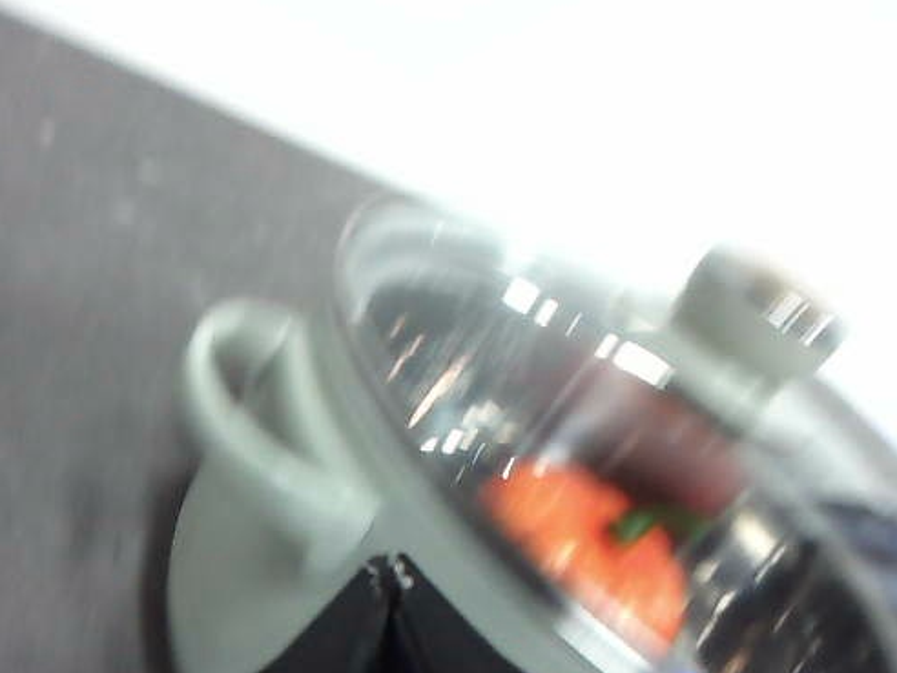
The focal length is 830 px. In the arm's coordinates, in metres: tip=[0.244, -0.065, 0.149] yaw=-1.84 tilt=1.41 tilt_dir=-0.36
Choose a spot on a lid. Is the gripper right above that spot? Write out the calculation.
Lid: pixel (680, 478)
Spot straight below the gripper: below the picture
Error right in the picture ≈ 0.116 m
Error up in the picture ≈ 0.122 m
Picture right, in the arm's axes = (cos(yaw), sin(yaw)) = (cos(-1.84), sin(-1.84)) = (-0.266, -0.964)
Picture up, in the arm's axes = (-sin(yaw), cos(yaw)) = (0.964, -0.266)
Move = error right × picture right + error up × picture up = 0.116 × (-0.266, -0.964) + 0.122 × (0.964, -0.266) = (0.087, -0.144) m
Goal = tip + move = (0.244, -0.065) + (0.087, -0.144) = (0.331, -0.209) m
Length of the move = √(0.087² + (-0.144)²) = 0.168 m
Lined up (within 0.02 m)? 0.168 ≥ 0.02, so no
